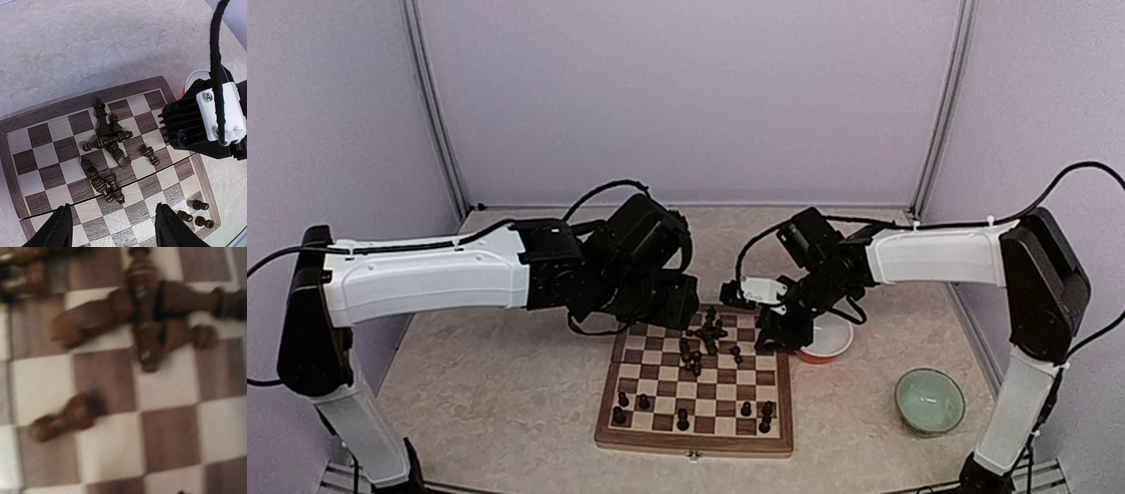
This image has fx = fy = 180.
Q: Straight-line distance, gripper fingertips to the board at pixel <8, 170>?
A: 19 centimetres
